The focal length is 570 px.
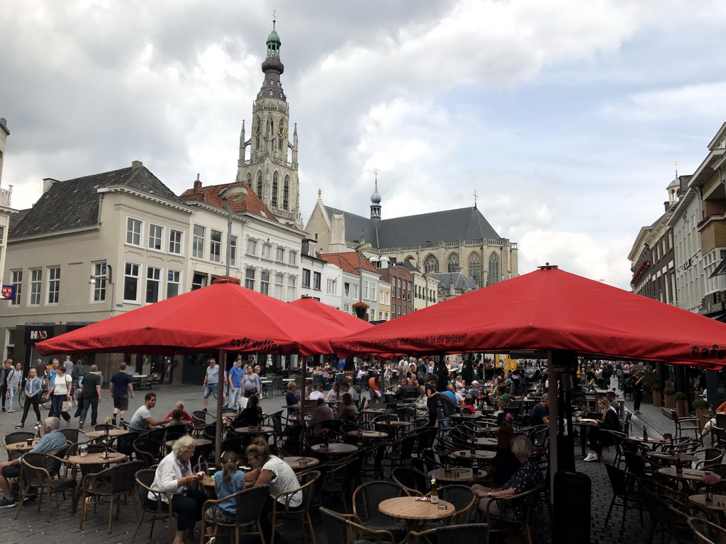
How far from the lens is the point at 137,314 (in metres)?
7.72

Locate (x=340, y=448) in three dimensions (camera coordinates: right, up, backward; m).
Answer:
(-0.33, -2.65, -8.54)

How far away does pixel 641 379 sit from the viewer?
23234 mm

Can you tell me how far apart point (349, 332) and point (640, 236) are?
60783 mm

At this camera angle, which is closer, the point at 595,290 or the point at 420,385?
the point at 595,290

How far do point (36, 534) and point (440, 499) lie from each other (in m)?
4.74

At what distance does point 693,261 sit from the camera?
29.3 meters

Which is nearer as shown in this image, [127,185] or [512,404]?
[512,404]

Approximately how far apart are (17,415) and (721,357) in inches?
751

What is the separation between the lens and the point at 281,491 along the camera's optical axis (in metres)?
6.05

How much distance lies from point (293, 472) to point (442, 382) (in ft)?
35.7

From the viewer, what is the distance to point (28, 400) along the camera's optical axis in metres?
15.2

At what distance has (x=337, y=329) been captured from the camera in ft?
29.4

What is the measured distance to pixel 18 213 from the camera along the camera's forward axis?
3694cm

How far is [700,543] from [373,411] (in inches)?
383

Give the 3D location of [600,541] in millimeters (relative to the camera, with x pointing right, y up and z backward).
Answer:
(2800, -3185, -6723)

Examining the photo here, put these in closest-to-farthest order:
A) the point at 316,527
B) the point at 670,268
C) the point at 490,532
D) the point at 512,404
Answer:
the point at 490,532
the point at 316,527
the point at 512,404
the point at 670,268

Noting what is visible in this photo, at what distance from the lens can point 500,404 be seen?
56.6 feet

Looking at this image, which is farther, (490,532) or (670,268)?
(670,268)

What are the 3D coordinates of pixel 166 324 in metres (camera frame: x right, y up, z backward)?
(-2.36, -0.63, -6.86)

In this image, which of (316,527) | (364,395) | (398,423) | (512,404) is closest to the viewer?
(316,527)

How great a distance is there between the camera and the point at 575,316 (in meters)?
5.14

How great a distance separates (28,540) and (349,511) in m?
3.79
